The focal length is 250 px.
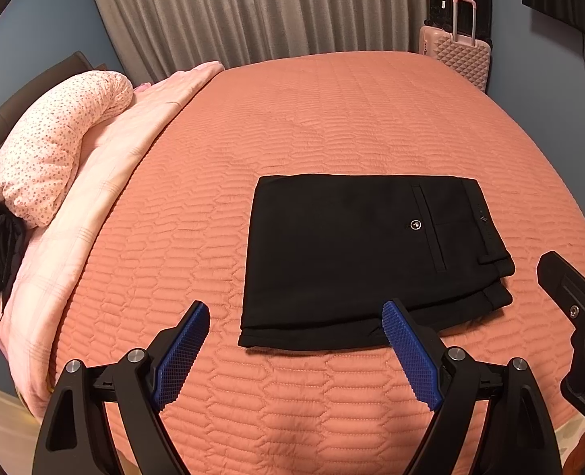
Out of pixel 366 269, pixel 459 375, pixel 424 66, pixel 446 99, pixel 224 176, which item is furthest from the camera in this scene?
pixel 424 66

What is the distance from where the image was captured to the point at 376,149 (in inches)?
17.93

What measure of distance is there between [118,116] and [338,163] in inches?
38.47

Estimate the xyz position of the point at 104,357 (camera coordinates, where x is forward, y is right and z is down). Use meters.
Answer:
(0.281, -0.301, 0.189)

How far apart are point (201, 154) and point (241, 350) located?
18.12 inches

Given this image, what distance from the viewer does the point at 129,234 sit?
1.418 ft

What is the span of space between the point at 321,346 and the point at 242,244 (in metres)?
0.189

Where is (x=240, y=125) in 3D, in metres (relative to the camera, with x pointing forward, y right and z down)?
(0.601, -0.136, -0.291)

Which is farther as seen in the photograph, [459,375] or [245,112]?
[245,112]

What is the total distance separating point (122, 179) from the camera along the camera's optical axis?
0.532m

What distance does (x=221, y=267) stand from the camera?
35.1 cm

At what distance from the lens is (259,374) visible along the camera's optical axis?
25.3cm

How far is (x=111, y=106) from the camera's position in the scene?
0.741m

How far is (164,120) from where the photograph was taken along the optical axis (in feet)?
2.286

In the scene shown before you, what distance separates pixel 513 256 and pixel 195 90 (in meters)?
1.146

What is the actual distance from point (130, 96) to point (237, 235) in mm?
1024

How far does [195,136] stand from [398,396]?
71.8 centimetres

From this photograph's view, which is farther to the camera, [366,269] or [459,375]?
[366,269]

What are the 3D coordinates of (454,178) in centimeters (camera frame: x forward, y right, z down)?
(32.5, 25.2, -9.3)

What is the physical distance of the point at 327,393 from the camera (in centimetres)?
22.9

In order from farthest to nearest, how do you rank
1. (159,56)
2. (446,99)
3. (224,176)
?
(159,56)
(446,99)
(224,176)

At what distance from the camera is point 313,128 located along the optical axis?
53.3cm

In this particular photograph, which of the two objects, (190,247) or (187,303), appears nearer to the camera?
(187,303)
